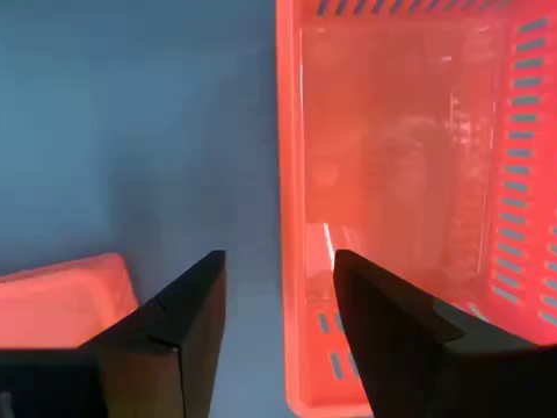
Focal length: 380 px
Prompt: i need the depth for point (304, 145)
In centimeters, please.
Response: About 15.3 cm.

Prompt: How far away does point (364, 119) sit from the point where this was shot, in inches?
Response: I'd estimate 6.1 in.

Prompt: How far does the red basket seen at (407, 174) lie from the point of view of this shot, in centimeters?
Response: Looks like 16.2 cm.

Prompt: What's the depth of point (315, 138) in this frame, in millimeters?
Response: I'd say 155 mm.

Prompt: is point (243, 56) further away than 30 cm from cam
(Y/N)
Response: N

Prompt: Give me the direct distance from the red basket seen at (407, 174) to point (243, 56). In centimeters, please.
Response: The distance is about 8.3 cm.

